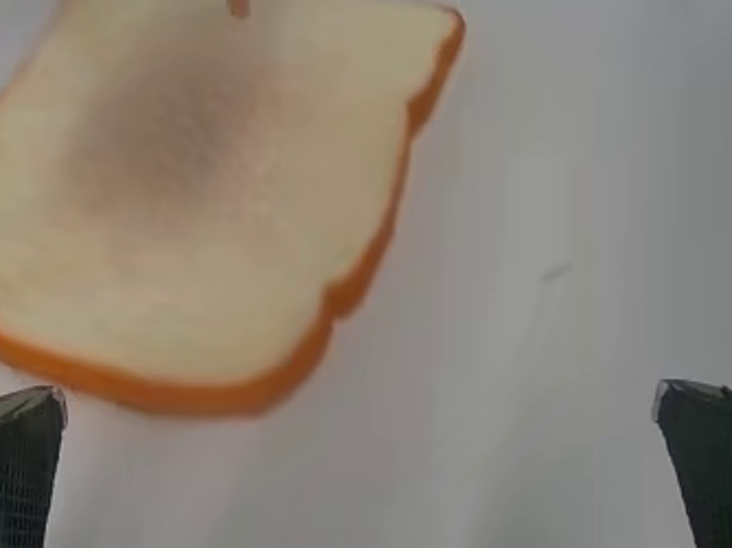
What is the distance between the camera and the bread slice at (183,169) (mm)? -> ~208 millimeters
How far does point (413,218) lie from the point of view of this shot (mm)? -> ~211 millimeters
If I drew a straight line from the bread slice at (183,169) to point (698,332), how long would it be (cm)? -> ~12.3 centimeters
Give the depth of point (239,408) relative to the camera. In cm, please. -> ~17.6 centimeters
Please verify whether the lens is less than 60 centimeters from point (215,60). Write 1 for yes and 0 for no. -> 1
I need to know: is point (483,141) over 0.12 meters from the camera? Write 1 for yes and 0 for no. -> 1
